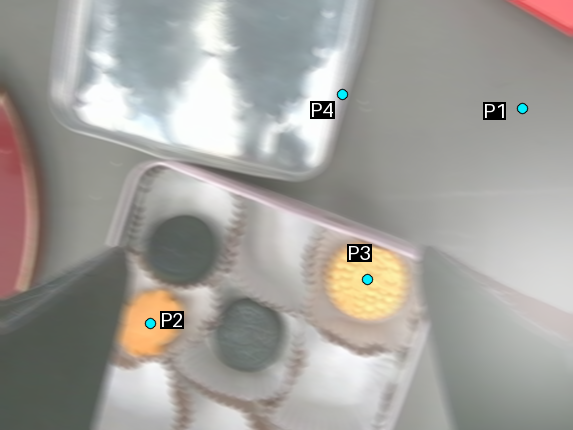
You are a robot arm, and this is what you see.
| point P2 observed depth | 312mm. |
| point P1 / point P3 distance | 139mm. |
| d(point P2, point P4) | 190mm. |
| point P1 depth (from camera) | 286mm. |
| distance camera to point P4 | 301mm. |
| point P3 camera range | 290mm. |
